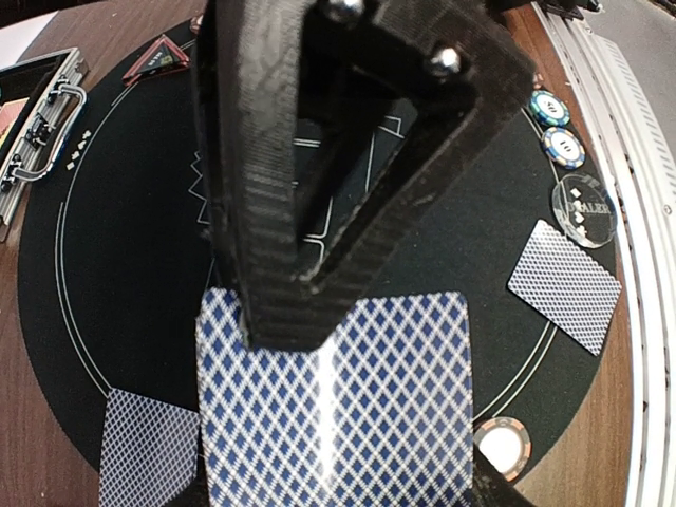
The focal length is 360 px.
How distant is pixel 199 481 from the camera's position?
2.45 inches

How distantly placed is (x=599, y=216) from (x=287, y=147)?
0.869 feet

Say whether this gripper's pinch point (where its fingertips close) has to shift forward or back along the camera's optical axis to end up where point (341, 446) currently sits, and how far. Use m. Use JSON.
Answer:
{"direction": "back", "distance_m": 0.029}

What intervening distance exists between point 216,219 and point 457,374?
75mm

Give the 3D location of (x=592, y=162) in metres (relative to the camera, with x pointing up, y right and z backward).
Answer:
(0.088, 0.210, -0.248)

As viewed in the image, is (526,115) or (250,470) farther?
(526,115)

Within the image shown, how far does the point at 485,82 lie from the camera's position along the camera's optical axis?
2.23 inches

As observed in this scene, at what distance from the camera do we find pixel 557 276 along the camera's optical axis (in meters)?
0.211

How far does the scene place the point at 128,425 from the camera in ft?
0.546

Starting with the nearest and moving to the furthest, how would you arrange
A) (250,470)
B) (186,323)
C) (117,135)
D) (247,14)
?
(247,14) → (250,470) → (186,323) → (117,135)

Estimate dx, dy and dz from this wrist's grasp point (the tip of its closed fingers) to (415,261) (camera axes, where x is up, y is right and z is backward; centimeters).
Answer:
(5.5, 4.0, -11.8)

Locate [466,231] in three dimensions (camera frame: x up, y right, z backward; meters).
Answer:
(0.021, 0.076, -0.219)

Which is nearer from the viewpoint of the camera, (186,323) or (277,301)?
(277,301)

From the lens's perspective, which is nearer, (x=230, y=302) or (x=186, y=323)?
(x=230, y=302)

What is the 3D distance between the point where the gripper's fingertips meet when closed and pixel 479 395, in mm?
121

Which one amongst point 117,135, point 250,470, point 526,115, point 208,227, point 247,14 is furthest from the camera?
point 526,115

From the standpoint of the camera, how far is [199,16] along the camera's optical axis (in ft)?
0.921

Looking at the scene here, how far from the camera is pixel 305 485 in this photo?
6.2 centimetres

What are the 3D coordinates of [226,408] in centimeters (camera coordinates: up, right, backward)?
(-2.7, -2.3, -6.1)

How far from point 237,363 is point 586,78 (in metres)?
0.427

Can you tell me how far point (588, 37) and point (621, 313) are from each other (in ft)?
1.212

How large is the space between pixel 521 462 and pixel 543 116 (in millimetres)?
259

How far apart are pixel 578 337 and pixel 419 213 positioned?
19.8 centimetres

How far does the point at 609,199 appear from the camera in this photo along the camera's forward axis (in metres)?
0.227

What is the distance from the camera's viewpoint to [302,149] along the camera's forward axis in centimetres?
23.4

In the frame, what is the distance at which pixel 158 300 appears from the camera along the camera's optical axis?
0.196 m

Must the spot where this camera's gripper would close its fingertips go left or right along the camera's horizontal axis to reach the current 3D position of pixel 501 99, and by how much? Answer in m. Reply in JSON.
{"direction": "right", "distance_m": 0.029}
